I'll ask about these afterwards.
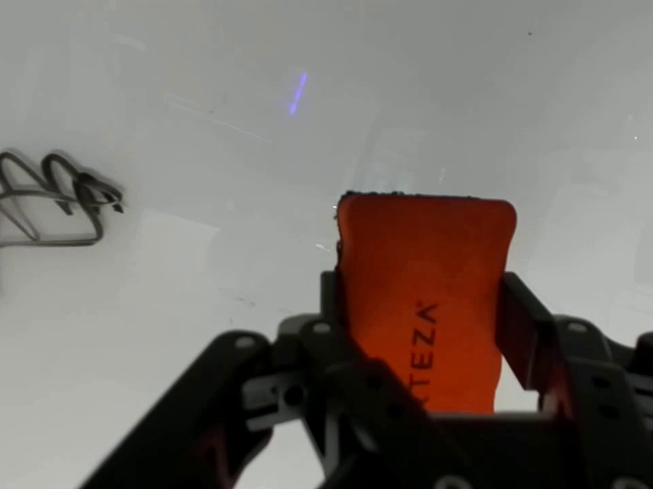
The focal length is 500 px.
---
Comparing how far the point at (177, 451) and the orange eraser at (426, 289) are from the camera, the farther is the orange eraser at (426, 289).
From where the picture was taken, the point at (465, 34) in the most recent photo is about 10.3 inches away.
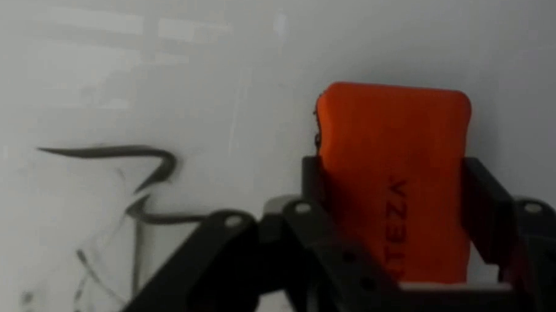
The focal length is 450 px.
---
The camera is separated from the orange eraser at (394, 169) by 6.1 inches.
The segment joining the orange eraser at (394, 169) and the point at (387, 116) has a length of 0.7 inches.
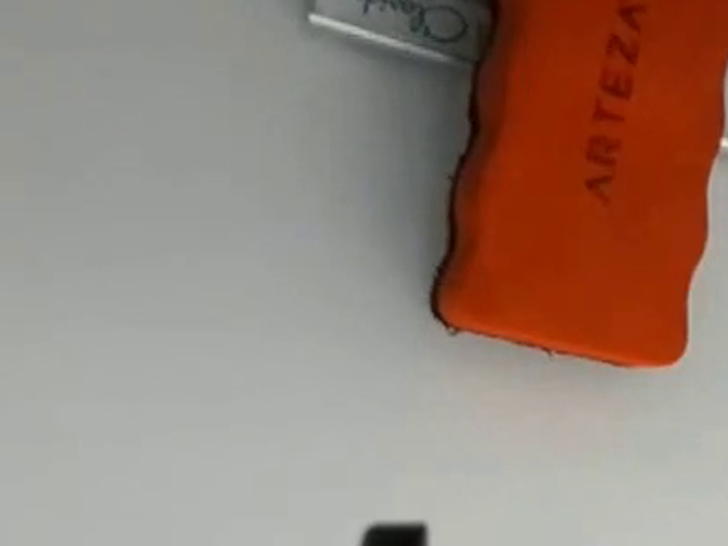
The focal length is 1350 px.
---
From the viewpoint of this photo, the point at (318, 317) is 12.7 inches away.
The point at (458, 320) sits 11.3 inches from the camera.
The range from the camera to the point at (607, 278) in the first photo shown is 11.2 inches.
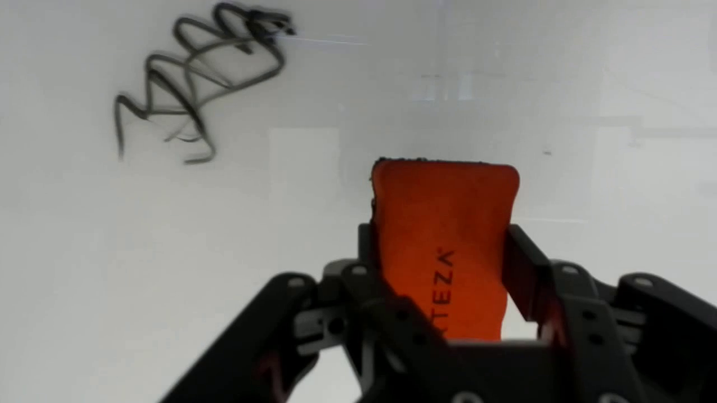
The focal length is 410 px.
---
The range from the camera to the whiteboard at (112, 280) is 11.6 inches.
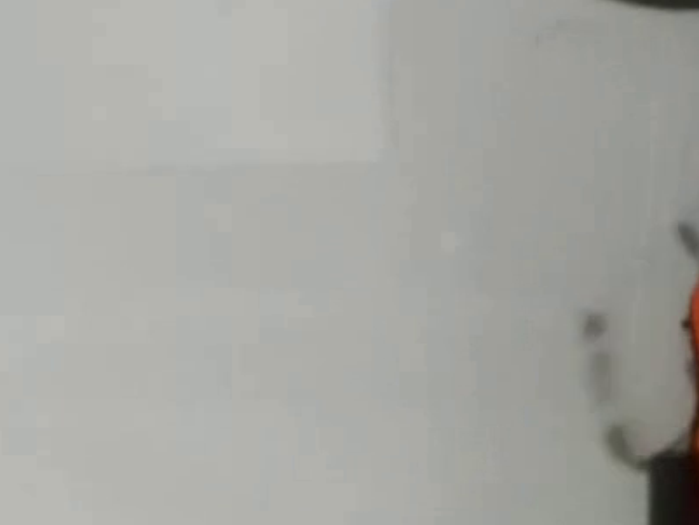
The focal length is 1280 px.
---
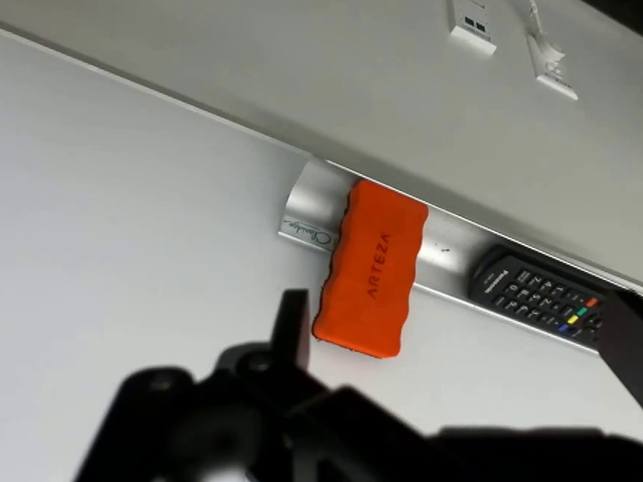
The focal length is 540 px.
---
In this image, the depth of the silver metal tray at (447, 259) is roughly 16.4 inches.
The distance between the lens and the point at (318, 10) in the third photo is 12.7 inches.
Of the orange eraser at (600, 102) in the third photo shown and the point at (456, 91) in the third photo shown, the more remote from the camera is the point at (456, 91) in the third photo shown.
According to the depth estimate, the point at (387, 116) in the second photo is 6.1 inches from the camera.
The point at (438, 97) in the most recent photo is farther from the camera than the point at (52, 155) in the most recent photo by 8.6 inches.
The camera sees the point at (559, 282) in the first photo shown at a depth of 11.1 inches.
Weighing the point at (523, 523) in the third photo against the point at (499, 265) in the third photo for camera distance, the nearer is the point at (499, 265) in the third photo.
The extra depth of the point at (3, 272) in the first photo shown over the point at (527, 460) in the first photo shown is 7.5 inches.
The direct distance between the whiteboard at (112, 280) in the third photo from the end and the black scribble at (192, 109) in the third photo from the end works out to 5.5 inches.
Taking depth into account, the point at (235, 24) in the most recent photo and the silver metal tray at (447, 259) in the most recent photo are 11.1 inches apart.
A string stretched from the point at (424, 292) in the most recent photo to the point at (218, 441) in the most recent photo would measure 12.3 inches.
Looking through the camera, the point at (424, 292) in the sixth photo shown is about 16.1 inches away.
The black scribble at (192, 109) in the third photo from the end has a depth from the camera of 10.1 inches.
